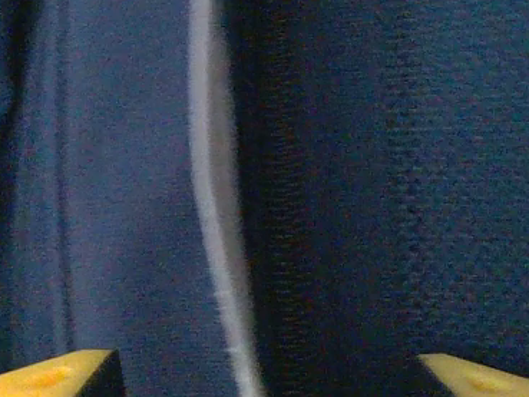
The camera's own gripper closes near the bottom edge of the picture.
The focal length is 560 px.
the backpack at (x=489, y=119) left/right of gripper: Right
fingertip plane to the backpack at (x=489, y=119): 14 millimetres
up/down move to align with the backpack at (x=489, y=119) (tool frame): 41 millimetres up
